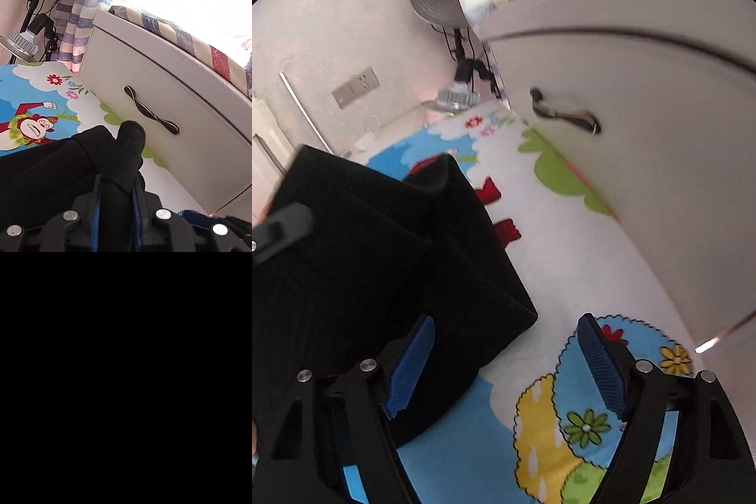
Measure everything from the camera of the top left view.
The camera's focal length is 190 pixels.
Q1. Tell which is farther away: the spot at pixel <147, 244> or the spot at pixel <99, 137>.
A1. spot at pixel <99, 137>

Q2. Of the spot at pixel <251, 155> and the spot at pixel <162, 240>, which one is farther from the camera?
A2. spot at pixel <251, 155>

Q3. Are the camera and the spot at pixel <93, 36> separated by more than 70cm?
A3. No.

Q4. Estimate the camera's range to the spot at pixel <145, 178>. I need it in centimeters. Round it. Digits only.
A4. 27

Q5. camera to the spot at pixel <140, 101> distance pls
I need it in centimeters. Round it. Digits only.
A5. 32

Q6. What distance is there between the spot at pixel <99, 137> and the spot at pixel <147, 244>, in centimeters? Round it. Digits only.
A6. 17

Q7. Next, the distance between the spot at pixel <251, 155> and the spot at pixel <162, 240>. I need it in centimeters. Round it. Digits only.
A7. 21

